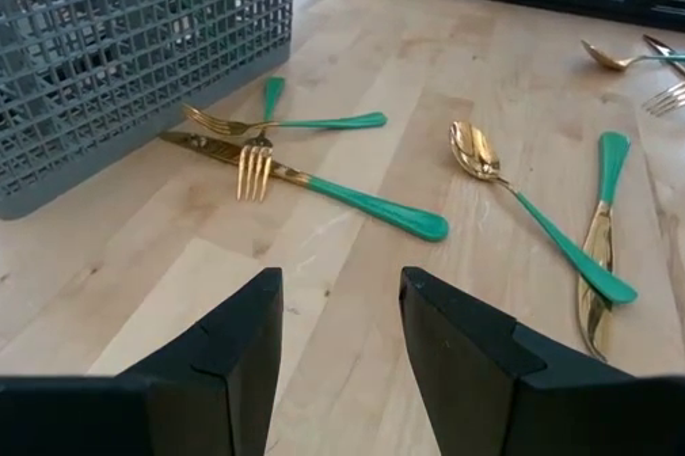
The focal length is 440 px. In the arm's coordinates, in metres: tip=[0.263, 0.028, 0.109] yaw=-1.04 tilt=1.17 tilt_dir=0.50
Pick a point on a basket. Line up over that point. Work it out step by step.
Basket: pixel (41, 63)
Where the gripper would land: below the image
Gap right in the image ≈ -0.160 m
Gap up in the image ≈ 0.182 m
Image right, in the arm's axes = (cos(yaw), sin(yaw)) = (cos(-1.04), sin(-1.04)) = (0.506, -0.862)
Image up, in the arm's axes = (-sin(yaw), cos(yaw)) = (0.862, 0.506)
Move = gap right · image right + gap up · image up = -0.160 · (0.506, -0.862) + 0.182 · (0.862, 0.506) = (0.076, 0.230) m
Goal = tip + move = (0.263, 0.028) + (0.076, 0.230) = (0.339, 0.258) m
Distance to move = √(0.076² + 0.230²) = 0.242 m
Already lined up (within 0.02 m)? 0.242 ≥ 0.02, so no
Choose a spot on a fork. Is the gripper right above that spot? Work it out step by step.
Fork: pixel (224, 128)
Where the gripper would land: below the image
Gap right in the image ≈ -0.062 m
Gap up in the image ≈ 0.230 m
Image right, in the arm's axes = (cos(yaw), sin(yaw)) = (cos(-1.04), sin(-1.04)) = (0.506, -0.862)
Image up, in the arm's axes = (-sin(yaw), cos(yaw)) = (0.862, 0.506)
Move = gap right · image right + gap up · image up = -0.062 · (0.506, -0.862) + 0.230 · (0.862, 0.506) = (0.167, 0.170) m
Goal = tip + move = (0.263, 0.028) + (0.167, 0.170) = (0.430, 0.198) m
Distance to move = √(0.167² + 0.170²) = 0.238 m
Lined up (within 0.02 m)? 0.238 ≥ 0.02, so no
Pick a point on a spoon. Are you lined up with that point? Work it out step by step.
Spoon: pixel (475, 155)
Where the gripper would land: below the image
Gap right in the image ≈ 0.127 m
Gap up in the image ≈ 0.202 m
Image right, in the arm's axes = (cos(yaw), sin(yaw)) = (cos(-1.04), sin(-1.04)) = (0.506, -0.862)
Image up, in the arm's axes = (-sin(yaw), cos(yaw)) = (0.862, 0.506)
Move = gap right · image right + gap up · image up = 0.127 · (0.506, -0.862) + 0.202 · (0.862, 0.506) = (0.238, -0.007) m
Goal = tip + move = (0.263, 0.028) + (0.238, -0.007) = (0.501, 0.021) m
Distance to move = √(0.238² + (-0.007)²) = 0.238 m
Lined up (within 0.02 m)? 0.238 ≥ 0.02, so no
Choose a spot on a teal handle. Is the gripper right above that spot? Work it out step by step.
Teal handle: pixel (414, 220)
Where the gripper would land: below the image
Gap right in the image ≈ 0.070 m
Gap up in the image ≈ 0.139 m
Image right, in the arm's axes = (cos(yaw), sin(yaw)) = (cos(-1.04), sin(-1.04)) = (0.506, -0.862)
Image up, in the arm's axes = (-sin(yaw), cos(yaw)) = (0.862, 0.506)
Move = gap right · image right + gap up · image up = 0.070 · (0.506, -0.862) + 0.139 · (0.862, 0.506) = (0.155, 0.010) m
Goal = tip + move = (0.263, 0.028) + (0.155, 0.010) = (0.418, 0.038) m
Distance to move = √(0.155² + 0.010²) = 0.155 m
Lined up (within 0.02 m)? 0.155 ≥ 0.02, so no
